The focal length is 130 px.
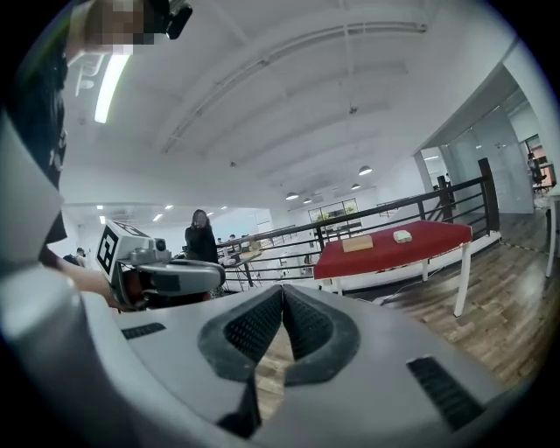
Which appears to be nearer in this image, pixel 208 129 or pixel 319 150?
pixel 208 129

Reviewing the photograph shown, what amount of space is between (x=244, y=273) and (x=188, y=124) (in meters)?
3.348

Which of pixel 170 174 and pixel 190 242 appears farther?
pixel 170 174

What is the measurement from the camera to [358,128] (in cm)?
363.7

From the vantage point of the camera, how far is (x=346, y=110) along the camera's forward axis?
2890 millimetres

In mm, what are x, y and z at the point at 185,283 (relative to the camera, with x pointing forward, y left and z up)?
(120, 106, -71)

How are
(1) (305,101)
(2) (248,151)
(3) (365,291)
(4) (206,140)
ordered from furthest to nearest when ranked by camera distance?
1. (2) (248,151)
2. (4) (206,140)
3. (1) (305,101)
4. (3) (365,291)

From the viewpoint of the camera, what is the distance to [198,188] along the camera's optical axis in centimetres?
366.2

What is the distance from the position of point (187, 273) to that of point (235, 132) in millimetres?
4062

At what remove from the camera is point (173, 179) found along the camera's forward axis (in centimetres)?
293.7

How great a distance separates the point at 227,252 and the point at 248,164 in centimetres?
382.9

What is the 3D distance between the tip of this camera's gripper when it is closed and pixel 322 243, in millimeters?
1821

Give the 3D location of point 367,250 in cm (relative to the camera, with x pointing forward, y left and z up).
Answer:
(90.3, -68.2, -23.8)

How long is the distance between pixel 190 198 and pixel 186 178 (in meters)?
0.605

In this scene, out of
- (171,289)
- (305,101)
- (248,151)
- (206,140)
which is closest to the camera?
(171,289)

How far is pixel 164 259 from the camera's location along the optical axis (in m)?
0.162

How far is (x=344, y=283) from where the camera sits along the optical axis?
1744 millimetres

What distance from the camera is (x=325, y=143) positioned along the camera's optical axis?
4449 millimetres

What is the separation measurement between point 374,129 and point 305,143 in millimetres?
2693

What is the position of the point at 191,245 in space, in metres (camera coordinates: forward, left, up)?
(1.525, 1.172, -0.333)

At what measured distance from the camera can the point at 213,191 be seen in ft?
13.656

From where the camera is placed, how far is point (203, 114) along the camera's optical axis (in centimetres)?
196.7

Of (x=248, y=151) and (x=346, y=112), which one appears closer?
(x=346, y=112)

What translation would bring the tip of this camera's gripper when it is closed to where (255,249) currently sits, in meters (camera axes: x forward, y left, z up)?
(1.962, 0.400, -0.424)

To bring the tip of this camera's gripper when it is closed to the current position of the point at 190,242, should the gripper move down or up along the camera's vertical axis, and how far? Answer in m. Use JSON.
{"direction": "down", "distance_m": 0.244}

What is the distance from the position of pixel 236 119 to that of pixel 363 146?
17.032ft

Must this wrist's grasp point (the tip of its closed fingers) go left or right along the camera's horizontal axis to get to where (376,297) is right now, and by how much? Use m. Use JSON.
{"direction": "right", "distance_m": 1.187}
